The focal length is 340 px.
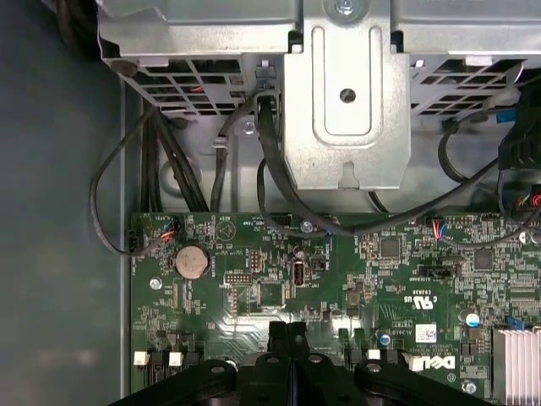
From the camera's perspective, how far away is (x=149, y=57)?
0.436 ft

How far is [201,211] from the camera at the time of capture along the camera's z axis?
0.219 metres

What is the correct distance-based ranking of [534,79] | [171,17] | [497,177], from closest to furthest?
1. [171,17]
2. [534,79]
3. [497,177]

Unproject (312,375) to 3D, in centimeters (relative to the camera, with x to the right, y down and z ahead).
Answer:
(1.3, 5.0, 9.9)

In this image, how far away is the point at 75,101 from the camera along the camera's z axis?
157mm

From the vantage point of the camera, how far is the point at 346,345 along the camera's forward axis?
0.677 ft

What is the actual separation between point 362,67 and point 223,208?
0.424 feet

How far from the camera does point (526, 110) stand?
0.504ft

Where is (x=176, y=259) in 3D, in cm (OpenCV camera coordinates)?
(-5.6, 3.2, 20.3)

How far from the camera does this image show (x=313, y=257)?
20.7cm

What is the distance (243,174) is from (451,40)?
0.446ft

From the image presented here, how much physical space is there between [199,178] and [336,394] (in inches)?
6.59

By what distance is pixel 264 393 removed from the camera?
89 mm

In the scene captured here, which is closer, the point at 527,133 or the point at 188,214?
the point at 527,133

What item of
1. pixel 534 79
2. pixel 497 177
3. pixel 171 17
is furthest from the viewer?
pixel 497 177

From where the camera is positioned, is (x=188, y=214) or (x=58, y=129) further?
(x=188, y=214)

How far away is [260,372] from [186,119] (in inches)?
6.73

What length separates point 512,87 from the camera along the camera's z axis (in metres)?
0.164

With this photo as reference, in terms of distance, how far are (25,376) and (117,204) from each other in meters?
0.099

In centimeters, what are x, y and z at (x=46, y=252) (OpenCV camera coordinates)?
(-9.0, 1.9, 13.6)

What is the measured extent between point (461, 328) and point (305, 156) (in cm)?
16.2

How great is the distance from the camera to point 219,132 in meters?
0.221

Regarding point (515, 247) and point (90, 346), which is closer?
point (90, 346)
